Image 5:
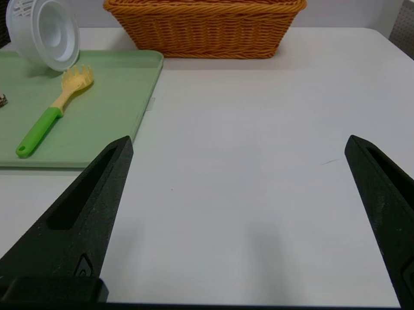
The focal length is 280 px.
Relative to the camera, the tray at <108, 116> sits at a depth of 13.1 inches.
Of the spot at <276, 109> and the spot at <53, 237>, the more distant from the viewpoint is the spot at <276, 109>.
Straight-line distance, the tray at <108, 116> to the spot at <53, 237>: 11.1 inches.
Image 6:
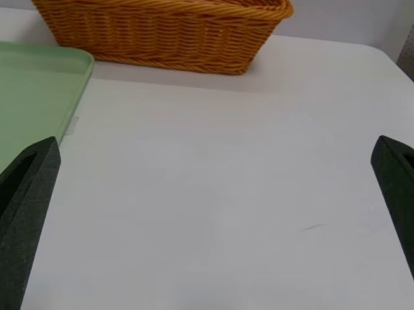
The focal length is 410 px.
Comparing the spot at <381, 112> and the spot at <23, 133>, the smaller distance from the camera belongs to the spot at <23, 133>.
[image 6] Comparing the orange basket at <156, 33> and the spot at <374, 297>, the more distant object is the orange basket at <156, 33>.
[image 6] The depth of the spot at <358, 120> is 17.4 inches.
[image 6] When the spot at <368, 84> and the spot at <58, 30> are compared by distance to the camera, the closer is the spot at <58, 30>.
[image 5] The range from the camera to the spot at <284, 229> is 8.4 inches.
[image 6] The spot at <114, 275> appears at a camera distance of 9.4 inches.
